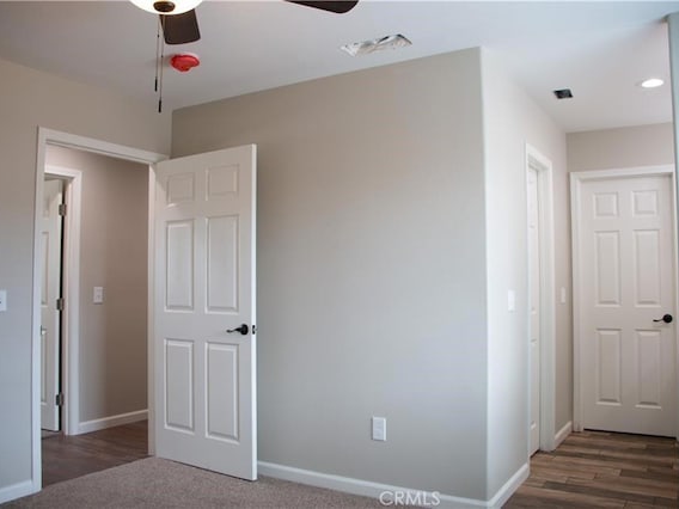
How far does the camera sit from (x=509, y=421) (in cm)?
343

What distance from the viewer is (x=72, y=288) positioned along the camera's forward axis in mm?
4846

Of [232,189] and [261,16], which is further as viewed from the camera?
[232,189]

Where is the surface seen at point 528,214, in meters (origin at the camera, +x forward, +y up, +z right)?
(4.32, 0.29, 1.38)

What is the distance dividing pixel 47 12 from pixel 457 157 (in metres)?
2.14

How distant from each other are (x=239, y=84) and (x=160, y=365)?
197cm

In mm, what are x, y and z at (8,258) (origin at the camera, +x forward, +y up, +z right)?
(3350, -24, -1874)

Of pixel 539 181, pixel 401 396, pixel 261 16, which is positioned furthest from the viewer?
pixel 539 181

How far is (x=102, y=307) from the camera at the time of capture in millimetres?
5050

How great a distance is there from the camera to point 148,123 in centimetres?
425

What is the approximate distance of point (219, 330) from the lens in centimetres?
378

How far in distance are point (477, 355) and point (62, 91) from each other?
296cm

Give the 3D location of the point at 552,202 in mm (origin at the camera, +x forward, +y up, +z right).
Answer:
(4608, 403, 1655)

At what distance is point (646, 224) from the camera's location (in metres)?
4.89

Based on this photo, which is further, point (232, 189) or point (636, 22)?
point (232, 189)

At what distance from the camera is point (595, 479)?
12.1 ft

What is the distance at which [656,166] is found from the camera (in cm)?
480

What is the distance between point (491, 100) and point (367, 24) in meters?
0.85

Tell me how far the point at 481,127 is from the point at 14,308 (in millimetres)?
2789

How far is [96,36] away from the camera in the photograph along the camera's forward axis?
3.05 m

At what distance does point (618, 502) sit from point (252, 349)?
2261 millimetres

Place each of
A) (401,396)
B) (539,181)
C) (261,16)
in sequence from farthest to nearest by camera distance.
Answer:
(539,181)
(401,396)
(261,16)

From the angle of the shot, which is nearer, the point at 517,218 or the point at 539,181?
the point at 517,218
